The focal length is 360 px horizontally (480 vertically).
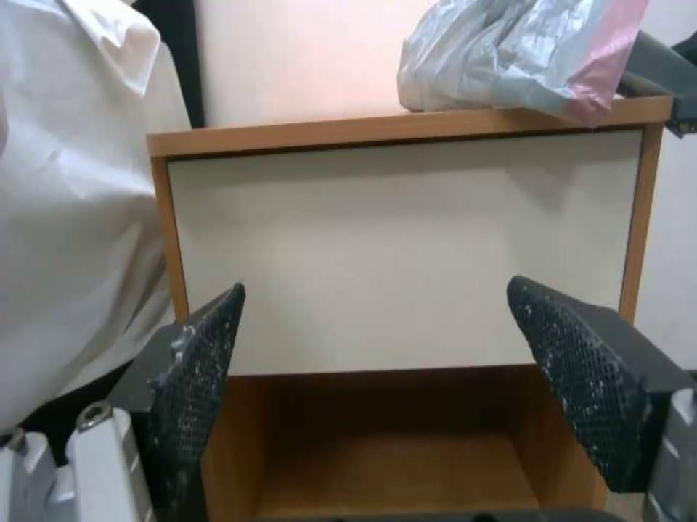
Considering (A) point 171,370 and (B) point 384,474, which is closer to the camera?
(A) point 171,370

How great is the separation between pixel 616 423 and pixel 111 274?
0.364 metres

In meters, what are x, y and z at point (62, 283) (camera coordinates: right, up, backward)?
(-0.218, -0.010, -0.267)

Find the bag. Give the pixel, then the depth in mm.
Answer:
[508,59], 238 mm

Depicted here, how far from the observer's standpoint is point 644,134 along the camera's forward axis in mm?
263

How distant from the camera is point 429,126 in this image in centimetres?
25.2

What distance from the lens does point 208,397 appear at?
0.105 m

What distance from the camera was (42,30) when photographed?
0.919 ft

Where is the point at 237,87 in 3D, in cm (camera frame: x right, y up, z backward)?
(-17.9, 21.8, -56.9)

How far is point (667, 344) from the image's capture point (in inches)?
26.34

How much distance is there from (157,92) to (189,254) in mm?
207

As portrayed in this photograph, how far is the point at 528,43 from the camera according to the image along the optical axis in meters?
0.232

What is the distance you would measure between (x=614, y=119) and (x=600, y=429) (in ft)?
0.776

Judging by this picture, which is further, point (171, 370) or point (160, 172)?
point (160, 172)

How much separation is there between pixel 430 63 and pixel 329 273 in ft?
0.525

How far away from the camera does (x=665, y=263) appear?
62.8 centimetres

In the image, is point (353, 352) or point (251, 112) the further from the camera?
point (251, 112)

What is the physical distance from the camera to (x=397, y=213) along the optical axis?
0.937 ft
